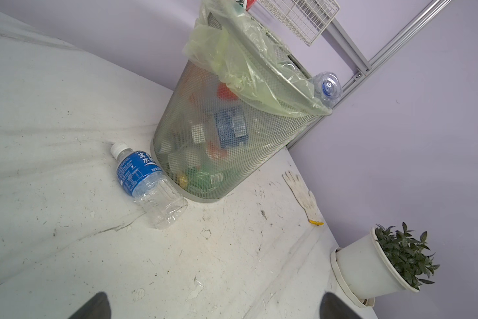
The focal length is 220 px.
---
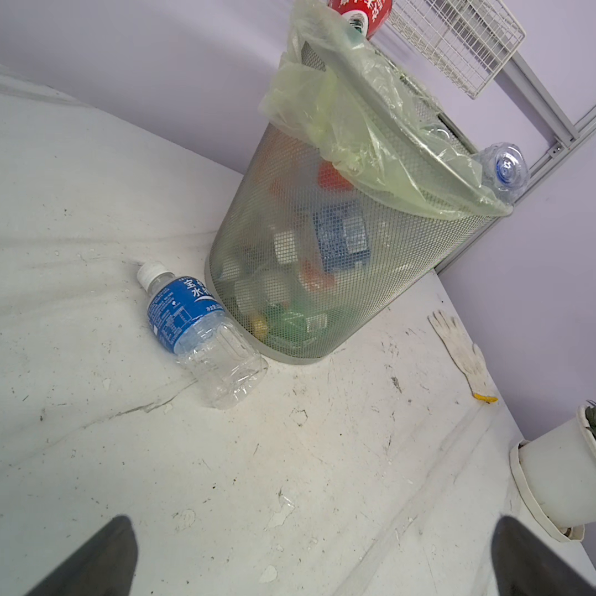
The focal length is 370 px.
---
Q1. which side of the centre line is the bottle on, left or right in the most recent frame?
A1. left

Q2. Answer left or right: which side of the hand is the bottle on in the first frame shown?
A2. left

